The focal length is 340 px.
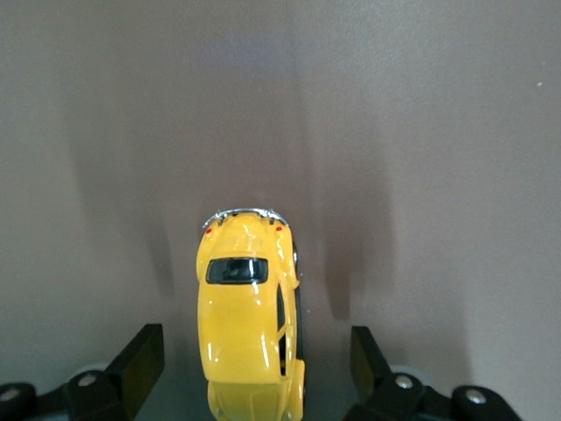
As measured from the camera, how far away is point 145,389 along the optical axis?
131 millimetres

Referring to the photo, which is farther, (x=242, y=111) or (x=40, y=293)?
(x=40, y=293)

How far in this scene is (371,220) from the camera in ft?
0.54

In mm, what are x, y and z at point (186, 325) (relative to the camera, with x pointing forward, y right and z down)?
(183, -52, 62)

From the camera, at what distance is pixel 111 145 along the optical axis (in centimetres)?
17.3

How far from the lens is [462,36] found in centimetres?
14.8

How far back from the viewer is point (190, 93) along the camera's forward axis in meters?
0.17

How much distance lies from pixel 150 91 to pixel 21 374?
183 millimetres

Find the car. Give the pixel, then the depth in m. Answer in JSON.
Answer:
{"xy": [250, 317], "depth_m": 0.134}

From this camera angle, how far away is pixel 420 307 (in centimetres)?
16.7

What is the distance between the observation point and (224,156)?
0.17m

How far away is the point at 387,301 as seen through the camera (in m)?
0.17

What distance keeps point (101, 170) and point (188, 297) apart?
8.1cm

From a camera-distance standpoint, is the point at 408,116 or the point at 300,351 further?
the point at 300,351

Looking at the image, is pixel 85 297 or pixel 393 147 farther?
pixel 85 297

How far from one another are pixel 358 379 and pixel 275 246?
2.47 inches

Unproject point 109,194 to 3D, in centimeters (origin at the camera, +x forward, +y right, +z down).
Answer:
(17.7, -9.1, -0.9)

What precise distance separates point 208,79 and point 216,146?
0.03 meters
